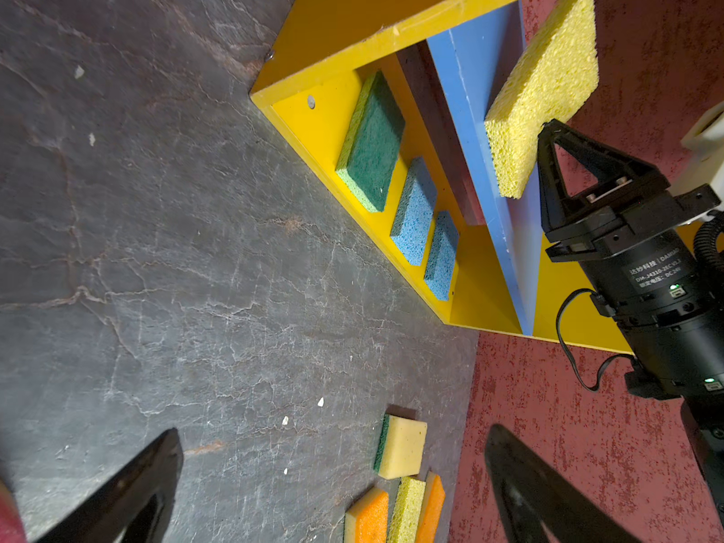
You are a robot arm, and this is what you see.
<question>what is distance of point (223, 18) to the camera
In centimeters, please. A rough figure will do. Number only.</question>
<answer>20</answer>
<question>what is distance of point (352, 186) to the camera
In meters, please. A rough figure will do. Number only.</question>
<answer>0.30</answer>
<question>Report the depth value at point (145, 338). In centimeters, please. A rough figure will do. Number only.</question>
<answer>17</answer>
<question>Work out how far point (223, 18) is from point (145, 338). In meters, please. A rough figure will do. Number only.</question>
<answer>0.20</answer>
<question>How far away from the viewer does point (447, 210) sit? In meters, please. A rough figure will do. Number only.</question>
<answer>0.52</answer>
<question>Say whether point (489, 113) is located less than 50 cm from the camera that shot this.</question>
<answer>Yes</answer>
